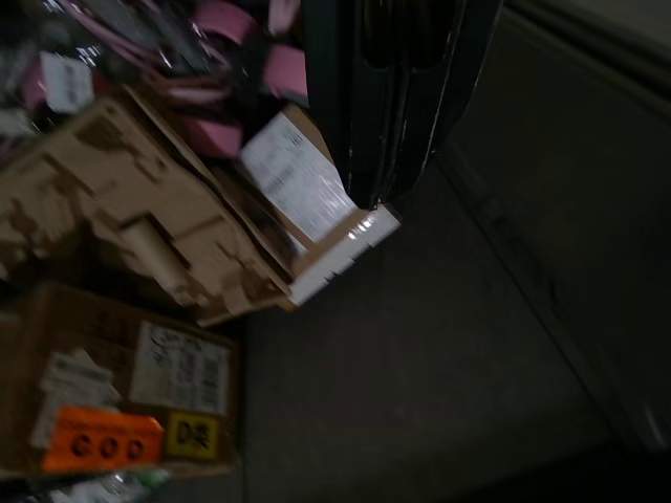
(1) More than 79 cm between the camera and the surface at (47, 258)? (Y/N)
Solution: N.
(2) Compute the depth of the surface at (442, 221) in camera coordinates. Tell me briefly.
Solution: Close to 59.9 cm.
(3) Please report the distance between the lens and the surface at (118, 402). Answer in a sentence.
Solution: The camera is 43.7 cm from the surface at (118, 402).
(4) What is the distance between the camera and the surface at (294, 487)? Answer in a sentence.
Solution: It's roughly 49.0 cm from the lens.
(5) The surface at (91, 85) closer than the surface at (261, 240)? (Y/N)
Solution: Y.
